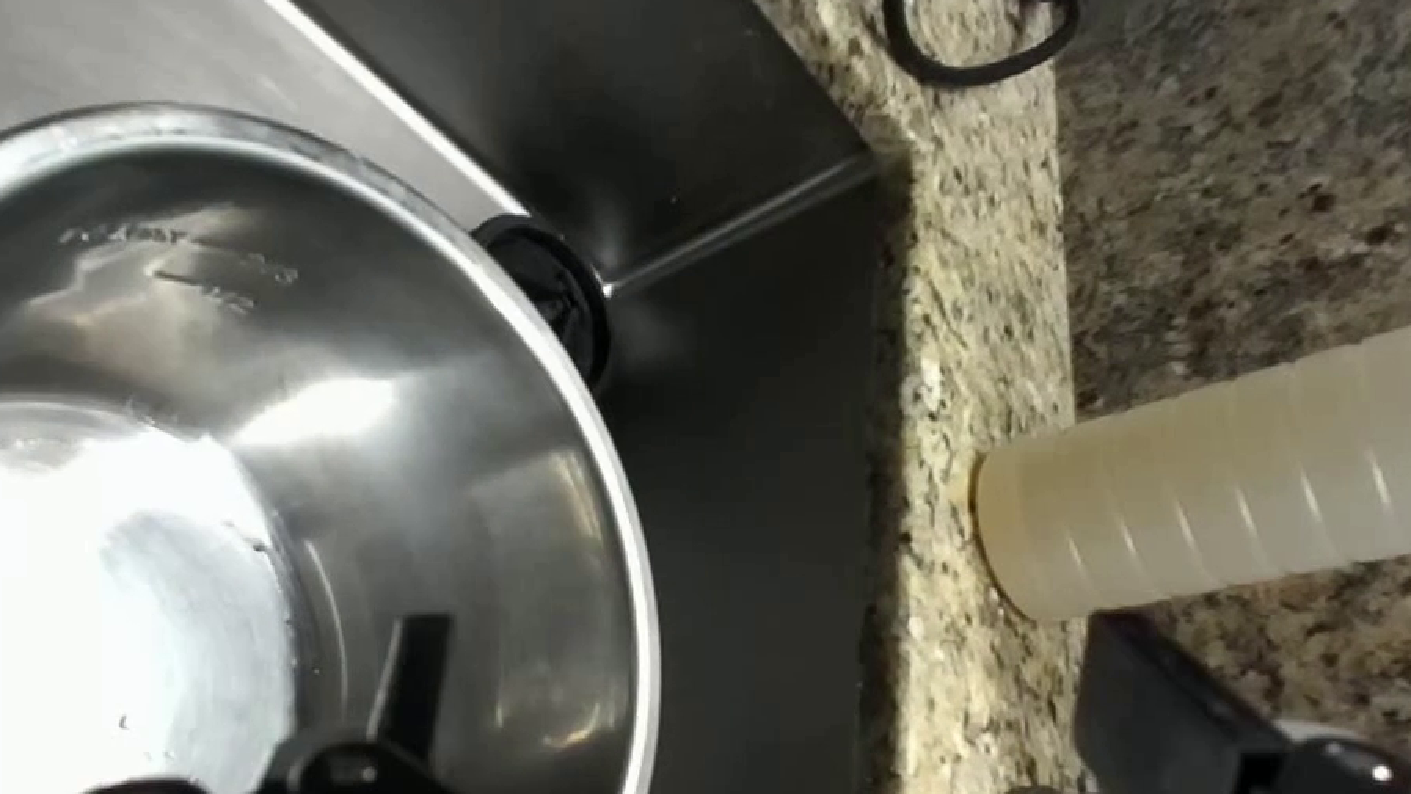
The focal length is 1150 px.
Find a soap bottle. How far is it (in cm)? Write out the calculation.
Pixel: (1262, 454)
Edges: (1258, 371), (1315, 571)
Apparent size = sqrt((1315 - 1258)^2 + (571 - 371)^2) = 208 px
True size: about 5.8 cm
Depth = focal length * true size / apparent size = 1150 * 5.8 / 208 = 32.1 cm
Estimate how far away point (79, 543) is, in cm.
32.6
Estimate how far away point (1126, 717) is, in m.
0.149
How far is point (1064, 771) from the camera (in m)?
0.374
